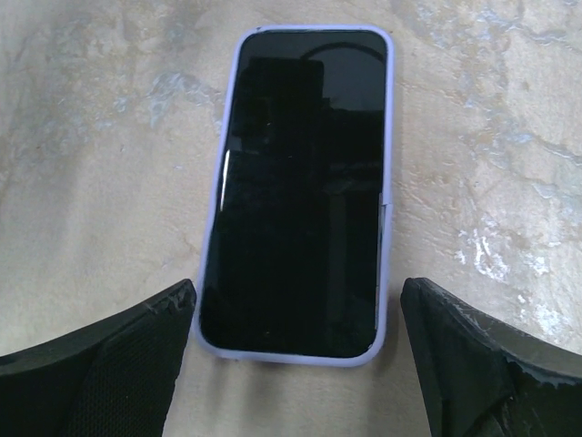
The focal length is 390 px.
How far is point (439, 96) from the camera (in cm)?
18.1
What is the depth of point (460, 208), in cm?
16.6
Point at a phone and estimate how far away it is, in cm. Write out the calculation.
Location: (293, 272)
Edges: (211, 188), (390, 198)
Size in pixels = √((390 - 211)² + (198 - 188)²) = 179 px
Actual size ≈ 7.9 cm
Distance from the camera = focal length · actual size / size in pixels = 390 · 7.9 / 179 = 17.2 cm
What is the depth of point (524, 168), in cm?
16.8
